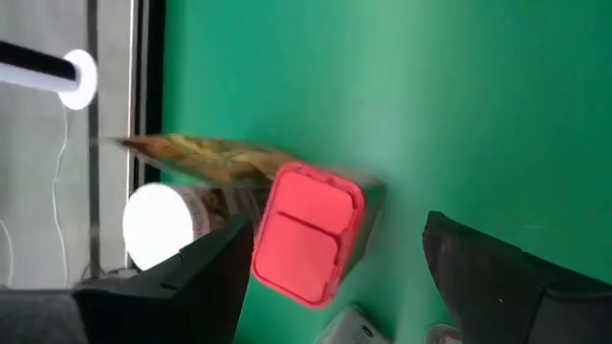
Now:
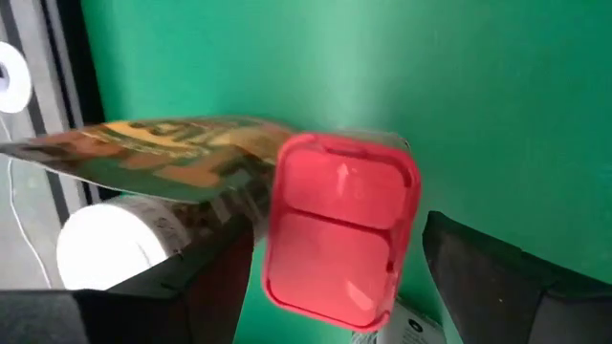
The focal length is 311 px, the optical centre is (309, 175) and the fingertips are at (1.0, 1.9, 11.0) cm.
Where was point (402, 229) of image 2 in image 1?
[347, 237]
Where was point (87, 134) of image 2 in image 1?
[159, 140]
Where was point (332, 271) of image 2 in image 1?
[299, 259]
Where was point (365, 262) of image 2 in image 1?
[321, 255]
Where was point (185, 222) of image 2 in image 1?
[207, 207]
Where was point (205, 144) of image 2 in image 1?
[229, 158]
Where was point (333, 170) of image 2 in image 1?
[308, 189]
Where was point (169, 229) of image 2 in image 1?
[197, 209]
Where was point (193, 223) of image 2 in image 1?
[212, 209]
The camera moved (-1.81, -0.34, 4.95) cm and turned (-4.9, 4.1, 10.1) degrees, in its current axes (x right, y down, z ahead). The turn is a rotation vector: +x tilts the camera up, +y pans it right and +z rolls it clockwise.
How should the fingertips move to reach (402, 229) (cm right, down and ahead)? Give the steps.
Match in image 1: (347, 237)
Lens distortion: small
Corrected for the turn = (347, 237) rotated by (4.9, -4.1, -10.1) degrees = (332, 204)
Parallax in x = 332 − 402 = -70 px
Pixels from centre = 332 − 309 = 23 px
Depth = (focal length × move right − pixels from centre × move ahead) / parallax = (311 × (-1.81) − 23 × 4.95) / (-70) = (-562.91 − 113.85) / (-70) = -676.76 / (-70) = 9.7 cm
Right of the camera = (x − centre x) × depth / focal length = (402 − 309) × 9.7 / 311 = 2.9 cm
Down from the camera = (y − centre y) × depth / focal length = (229 − 175) × 9.7 / 311 = 1.7 cm
From the fingertips = (right, down, depth) − fingertips = (2.9, 1.7, 9.7) − (1.0, 1.9, 11.0) = (1.9, -0.2, -1.3) cm
Would the fingertips close on that exact spot? yes
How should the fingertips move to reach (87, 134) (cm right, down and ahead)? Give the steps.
Match in image 1: (159, 140)
Lens distortion: small
Corrected for the turn = (159, 140) rotated by (4.9, -4.1, -10.1) degrees = (122, 141)
Parallax in x = 122 − 87 = 35 px
Pixels from centre = 122 − 309 = -187 px
Depth = (focal length × move right − pixels from centre × move ahead) / parallax = (311 × (-1.81) − (-187) × 4.95) / 35 = (-562.91 − (-925.65)) / 35 = 362.74 / 35 = 10.4 cm
Right of the camera = (x − centre x) × depth / focal length = (87 − 309) × 10.4 / 311 = -7.4 cm
Down from the camera = (y − centre y) × depth / focal length = (134 − 175) × 10.4 / 311 = -1.4 cm
From the fingertips = (right, down, depth) − fingertips = (-7.4, -1.4, 10.4) − (1.0, 1.9, 11.0) = (-8.4, -3.3, -0.6) cm
Would the fingertips close on that exact spot? no
